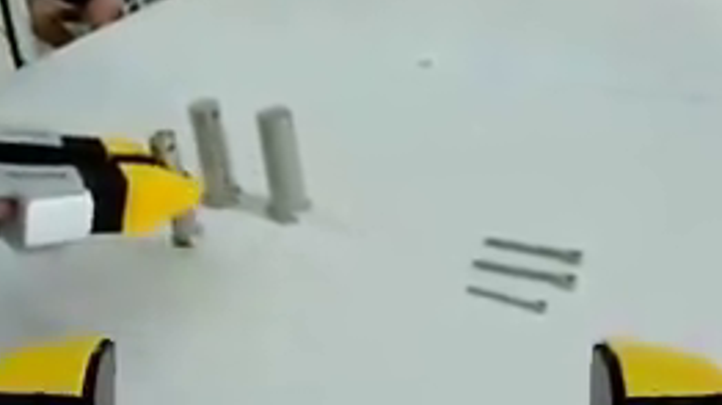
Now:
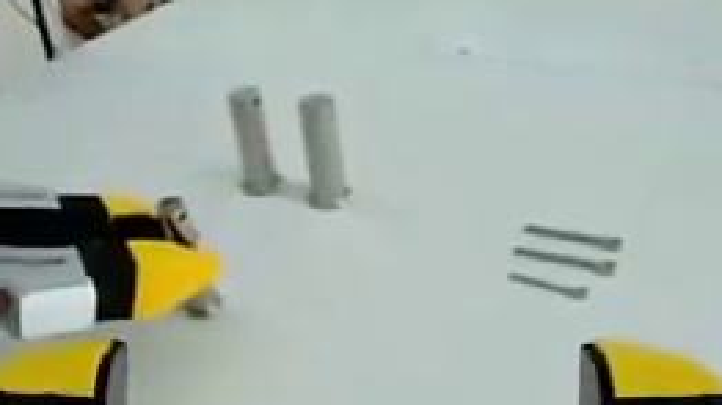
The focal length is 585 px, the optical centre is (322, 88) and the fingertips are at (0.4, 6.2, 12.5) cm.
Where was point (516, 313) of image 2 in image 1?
[479, 327]
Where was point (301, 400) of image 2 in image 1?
out of view
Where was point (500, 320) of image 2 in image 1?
[464, 334]
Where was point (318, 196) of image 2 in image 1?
[277, 209]
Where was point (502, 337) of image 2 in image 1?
[467, 351]
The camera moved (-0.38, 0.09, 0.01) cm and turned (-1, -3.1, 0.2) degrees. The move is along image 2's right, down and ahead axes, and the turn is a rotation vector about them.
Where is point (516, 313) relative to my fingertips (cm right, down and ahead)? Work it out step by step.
Same point in image 1: (479, 327)
Lens distortion: too large to triangulate
Estimated depth ≈ 23.7 cm
Right of the camera ≈ 8.6 cm
Down from the camera ≈ 10.1 cm
Offset = (right, down, depth) - fingertips = (8.6, 10.1, 23.7) - (0.4, 6.2, 12.5) = (8.2, 3.9, 11.2) cm
Is that point where the fingertips would close? no
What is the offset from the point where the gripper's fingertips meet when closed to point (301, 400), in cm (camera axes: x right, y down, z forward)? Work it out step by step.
Same point in image 1: out of view, so can't triangulate
Estimated depth ≈ 21.1 cm
Right of the camera ≈ -0.9 cm
Down from the camera ≈ 12.6 cm
Offset = (right, down, depth) - fingertips = (-0.9, 12.6, 21.1) - (0.4, 6.2, 12.5) = (-1.3, 6.4, 8.6) cm
Is that point where the fingertips would close? no
